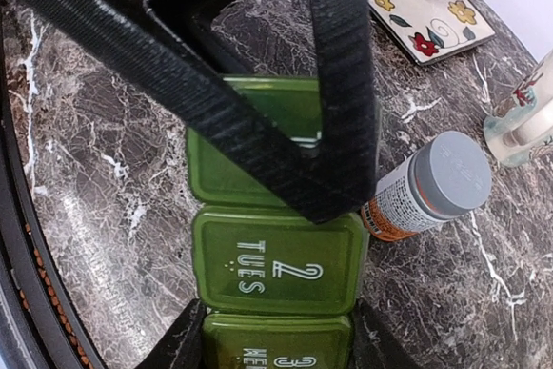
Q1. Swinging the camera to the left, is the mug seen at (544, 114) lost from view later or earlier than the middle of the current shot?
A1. earlier

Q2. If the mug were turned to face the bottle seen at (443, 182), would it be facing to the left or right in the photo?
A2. left

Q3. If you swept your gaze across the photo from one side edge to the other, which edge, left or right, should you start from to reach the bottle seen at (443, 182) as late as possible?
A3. left

